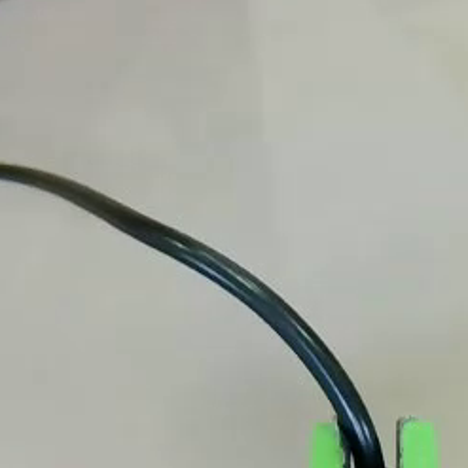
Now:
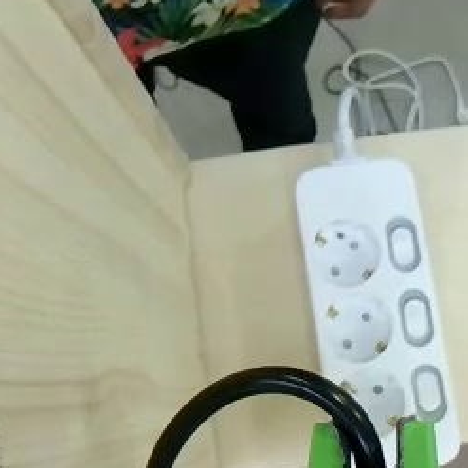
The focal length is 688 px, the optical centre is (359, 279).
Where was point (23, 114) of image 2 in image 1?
out of view
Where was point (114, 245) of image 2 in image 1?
out of view
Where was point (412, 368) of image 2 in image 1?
out of view
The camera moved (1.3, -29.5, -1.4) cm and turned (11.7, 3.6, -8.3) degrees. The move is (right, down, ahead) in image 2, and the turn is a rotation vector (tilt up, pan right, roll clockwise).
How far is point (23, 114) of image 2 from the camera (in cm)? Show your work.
Match in image 1: out of view, so can't triangulate
Depth by eye ≈ 16.9 cm
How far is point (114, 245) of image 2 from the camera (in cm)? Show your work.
Match in image 1: out of view, so can't triangulate
Depth by eye ≈ 24.9 cm
